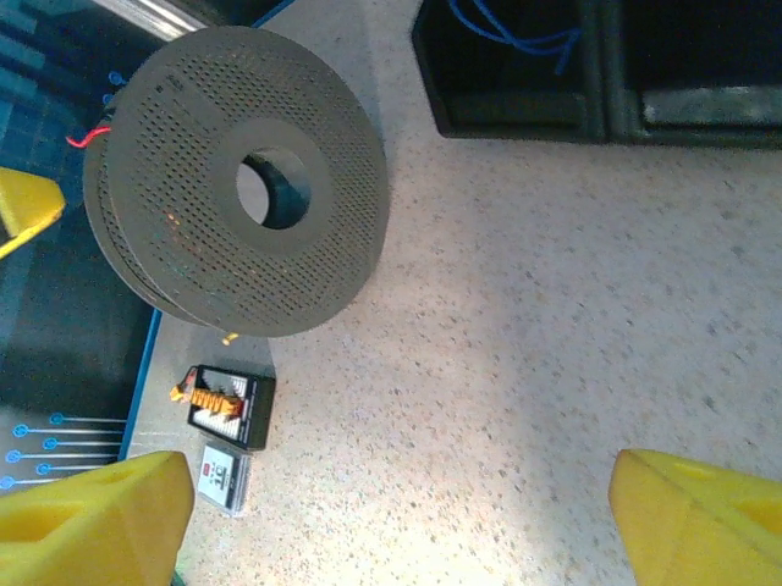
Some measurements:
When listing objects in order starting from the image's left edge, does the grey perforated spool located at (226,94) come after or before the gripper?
before

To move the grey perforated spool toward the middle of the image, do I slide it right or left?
right

